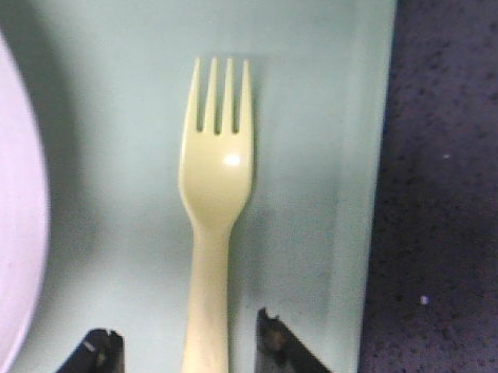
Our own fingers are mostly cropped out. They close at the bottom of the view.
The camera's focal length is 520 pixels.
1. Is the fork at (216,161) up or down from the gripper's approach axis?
Up.
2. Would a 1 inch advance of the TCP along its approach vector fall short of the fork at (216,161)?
Yes.
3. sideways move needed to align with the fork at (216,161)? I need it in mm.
Right: 10 millimetres.
